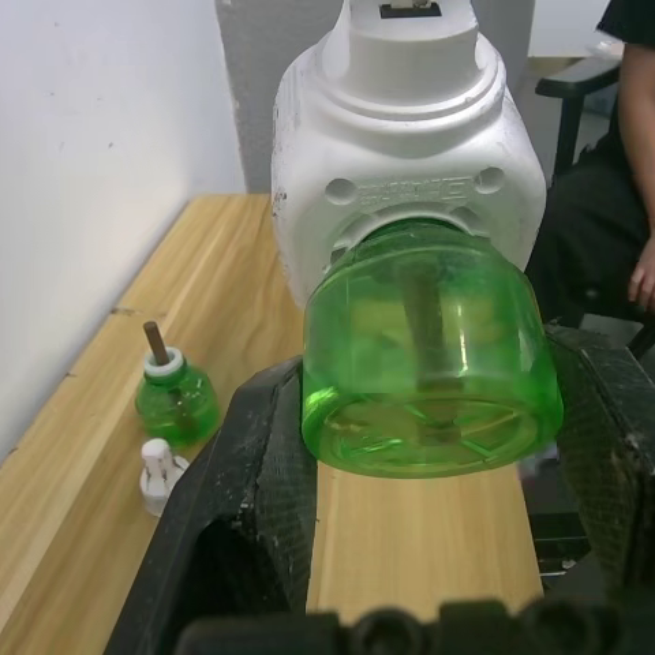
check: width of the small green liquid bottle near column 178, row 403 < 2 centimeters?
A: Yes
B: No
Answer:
B: No
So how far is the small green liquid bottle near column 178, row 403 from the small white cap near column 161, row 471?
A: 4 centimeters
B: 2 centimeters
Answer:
A: 4 centimeters
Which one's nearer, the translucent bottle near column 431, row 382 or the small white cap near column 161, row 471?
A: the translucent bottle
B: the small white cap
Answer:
A: the translucent bottle
